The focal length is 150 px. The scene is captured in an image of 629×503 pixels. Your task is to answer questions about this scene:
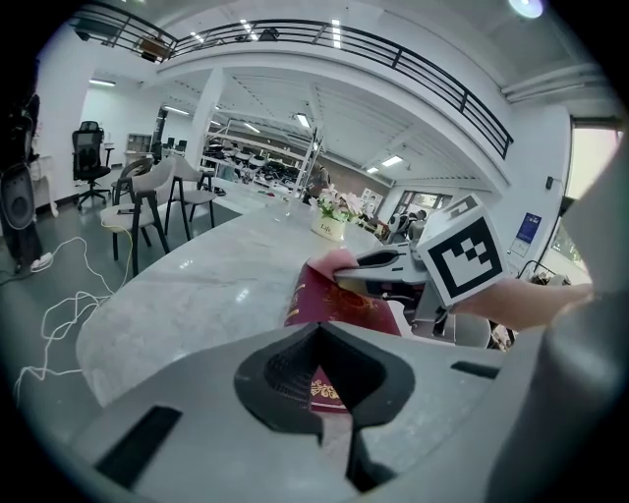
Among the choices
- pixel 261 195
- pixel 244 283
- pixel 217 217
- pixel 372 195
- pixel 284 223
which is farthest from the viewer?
pixel 372 195

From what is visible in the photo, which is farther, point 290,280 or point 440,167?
point 440,167

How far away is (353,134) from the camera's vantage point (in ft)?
10.99

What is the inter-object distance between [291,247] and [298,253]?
1.27 inches

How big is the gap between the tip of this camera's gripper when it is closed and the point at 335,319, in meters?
0.07

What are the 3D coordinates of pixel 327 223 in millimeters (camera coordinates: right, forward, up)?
(46, 532, 96)

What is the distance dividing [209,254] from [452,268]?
33.5cm

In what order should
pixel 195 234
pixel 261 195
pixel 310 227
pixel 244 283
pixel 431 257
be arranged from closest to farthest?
pixel 431 257
pixel 244 283
pixel 310 227
pixel 195 234
pixel 261 195

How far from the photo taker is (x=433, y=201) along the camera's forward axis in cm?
347.6

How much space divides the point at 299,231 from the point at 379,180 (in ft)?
16.25

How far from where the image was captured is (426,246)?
0.331 ft

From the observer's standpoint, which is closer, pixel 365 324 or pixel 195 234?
pixel 365 324

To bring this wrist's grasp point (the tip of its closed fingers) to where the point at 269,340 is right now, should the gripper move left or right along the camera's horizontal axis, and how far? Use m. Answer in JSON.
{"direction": "left", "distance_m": 0.033}

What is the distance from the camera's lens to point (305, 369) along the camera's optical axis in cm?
8.2

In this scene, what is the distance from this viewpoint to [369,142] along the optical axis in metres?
3.45

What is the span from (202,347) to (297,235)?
0.39 meters

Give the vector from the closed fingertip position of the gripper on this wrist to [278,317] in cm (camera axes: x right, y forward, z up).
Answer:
(-5.9, 8.3, -4.1)

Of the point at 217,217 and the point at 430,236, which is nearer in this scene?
the point at 430,236

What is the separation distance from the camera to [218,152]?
1.97 meters

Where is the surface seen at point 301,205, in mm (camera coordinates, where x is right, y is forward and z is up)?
(-89, 928, 283)

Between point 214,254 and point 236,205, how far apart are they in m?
2.88

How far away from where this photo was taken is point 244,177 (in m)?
5.48

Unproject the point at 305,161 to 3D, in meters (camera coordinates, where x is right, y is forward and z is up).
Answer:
(-0.138, 1.891, 1.232)

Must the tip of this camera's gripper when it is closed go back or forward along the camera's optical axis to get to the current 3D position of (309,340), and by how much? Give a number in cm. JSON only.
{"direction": "back", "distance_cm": 2.3}

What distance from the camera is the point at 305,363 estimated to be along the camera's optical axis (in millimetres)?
82

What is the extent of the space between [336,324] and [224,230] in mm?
342

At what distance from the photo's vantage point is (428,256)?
0.334 ft
